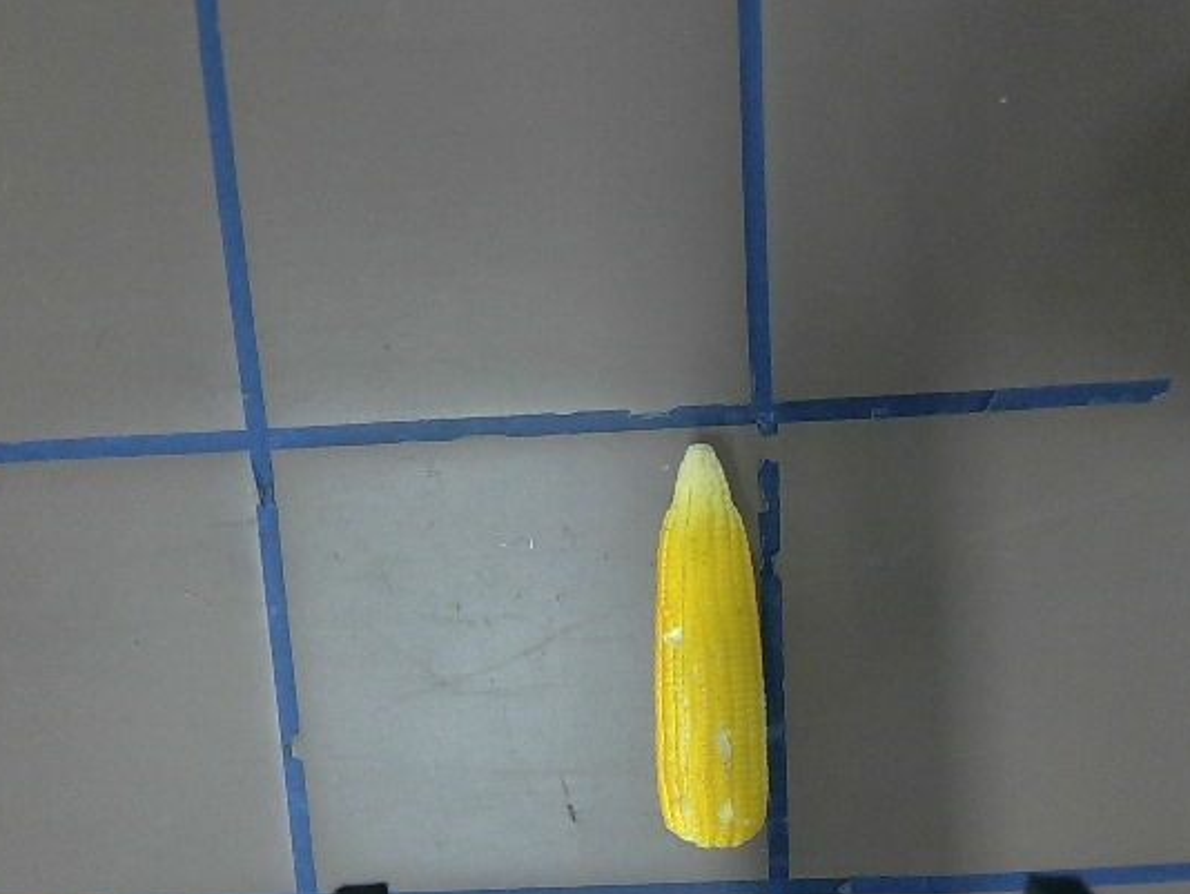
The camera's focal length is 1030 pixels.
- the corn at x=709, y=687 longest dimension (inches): 7.1
